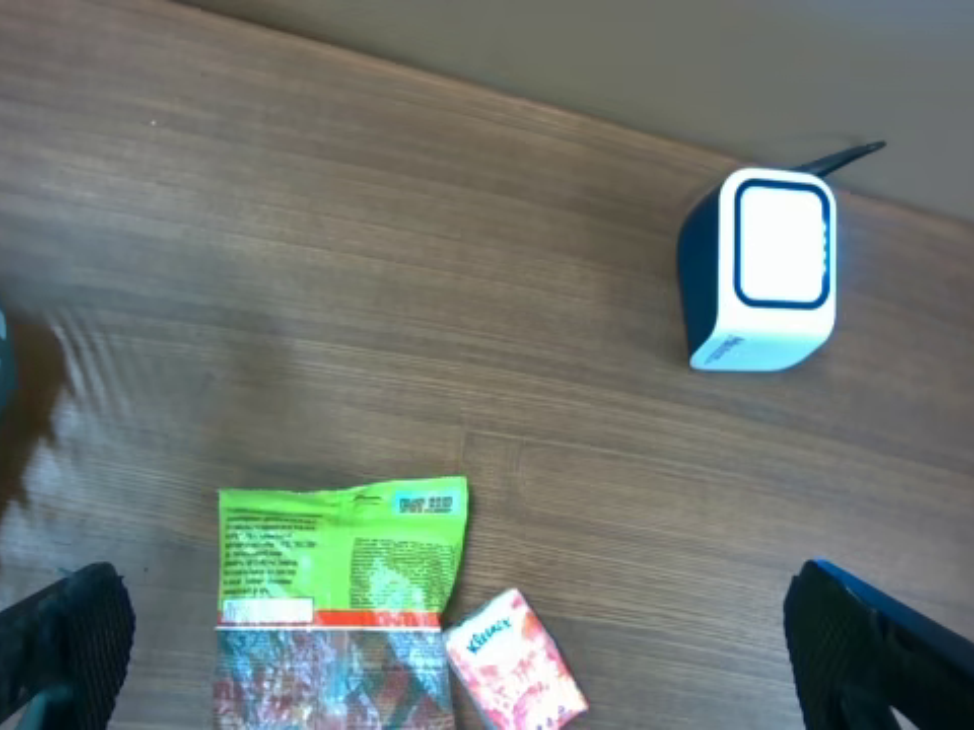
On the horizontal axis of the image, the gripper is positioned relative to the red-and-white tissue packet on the left.
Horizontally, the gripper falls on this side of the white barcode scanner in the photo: left
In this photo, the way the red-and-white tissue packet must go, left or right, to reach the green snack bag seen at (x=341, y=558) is left.
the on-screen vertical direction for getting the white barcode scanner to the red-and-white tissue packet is down
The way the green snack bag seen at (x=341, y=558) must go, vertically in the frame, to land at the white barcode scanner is up.
